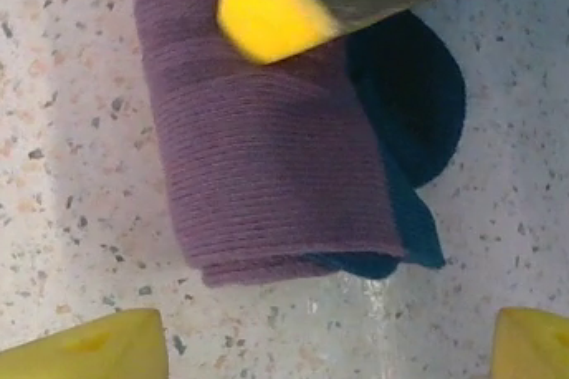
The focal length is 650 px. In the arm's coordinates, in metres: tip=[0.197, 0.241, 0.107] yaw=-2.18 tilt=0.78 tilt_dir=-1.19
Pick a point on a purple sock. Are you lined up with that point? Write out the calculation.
Purple sock: pixel (268, 148)
Where the gripper would land if lowered straight down: (159, 283)
Error right in the picture ≈ 0.012 m
Error up in the picture ≈ 0.033 m
Picture right, in the arm's axes = (cos(yaw), sin(yaw)) = (cos(-2.18), sin(-2.18)) = (-0.572, -0.820)
Picture up, in the arm's axes = (-sin(yaw), cos(yaw)) = (0.820, -0.572)
Move = error right * picture right + error up * picture up = 0.012 * (-0.572, -0.820) + 0.033 * (0.820, -0.572) = (0.020, -0.029) m
Goal = tip + move = (0.197, 0.241) + (0.020, -0.029) = (0.217, 0.212) m
Length of the move = sqrt(0.020^2 + (-0.029)^2) = 0.035 m
Lined up (within 0.02 m)? 0.035 >= 0.02, so no
